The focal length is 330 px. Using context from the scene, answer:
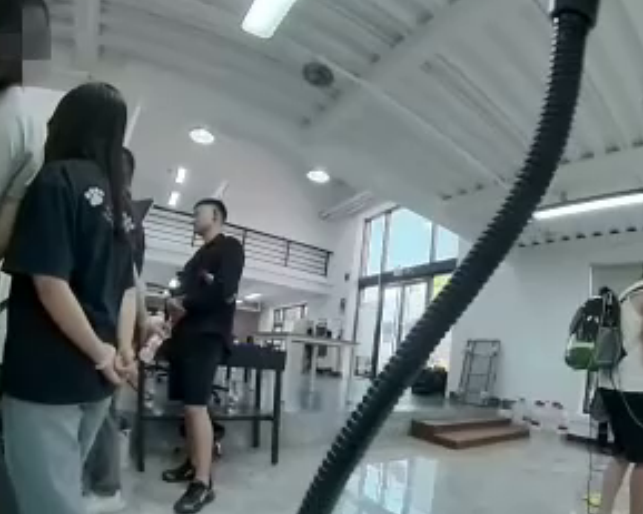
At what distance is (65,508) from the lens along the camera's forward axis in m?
0.562

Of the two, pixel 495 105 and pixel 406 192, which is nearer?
pixel 495 105

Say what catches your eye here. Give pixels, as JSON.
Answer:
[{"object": "hose", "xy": [479, 263]}]

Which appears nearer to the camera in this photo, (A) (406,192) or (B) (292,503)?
(B) (292,503)

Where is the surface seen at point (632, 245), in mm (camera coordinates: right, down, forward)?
(3806, -418, 3308)

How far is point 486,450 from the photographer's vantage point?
105.09 inches

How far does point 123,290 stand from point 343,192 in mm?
5019

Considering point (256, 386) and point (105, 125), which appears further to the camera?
point (256, 386)

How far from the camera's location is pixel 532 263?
4371 millimetres

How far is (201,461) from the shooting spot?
1.499 m

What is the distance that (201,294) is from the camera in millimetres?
1745

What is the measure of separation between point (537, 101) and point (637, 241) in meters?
2.669

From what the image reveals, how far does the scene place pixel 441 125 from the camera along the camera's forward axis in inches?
108.45

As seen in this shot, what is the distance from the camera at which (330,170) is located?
3211mm

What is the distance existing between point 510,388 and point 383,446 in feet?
8.222

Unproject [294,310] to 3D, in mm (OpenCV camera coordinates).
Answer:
(-443, 852, 5483)

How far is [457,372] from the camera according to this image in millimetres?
4796

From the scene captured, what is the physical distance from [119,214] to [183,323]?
41.07 inches
